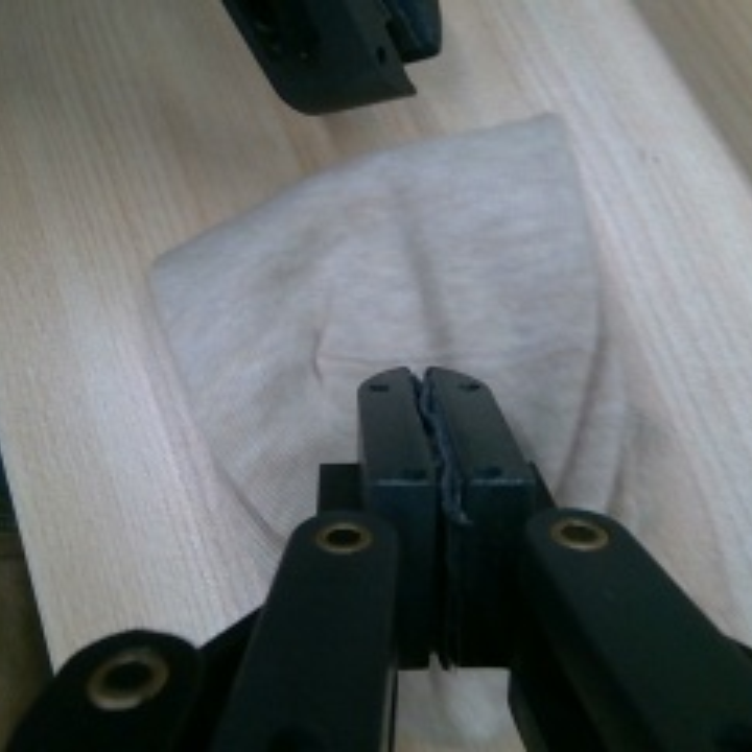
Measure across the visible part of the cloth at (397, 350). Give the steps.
True span ~ 8.7 cm
Opposite edges: (189, 396), (599, 307)
Span in pixels = sqrt((599 - 189)**2 + (396 - 307)**2) = 420 px
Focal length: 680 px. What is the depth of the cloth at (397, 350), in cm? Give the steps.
Distance = focal length * true span / span in pixels = 680 * 8.7 / 420 = 14.1 cm
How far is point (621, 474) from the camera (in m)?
0.131
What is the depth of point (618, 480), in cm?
13.1
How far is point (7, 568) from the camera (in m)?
0.190
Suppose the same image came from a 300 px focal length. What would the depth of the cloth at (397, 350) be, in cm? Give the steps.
Distance = focal length * true span / span in pixels = 300 * 8.7 / 420 = 6.2 cm
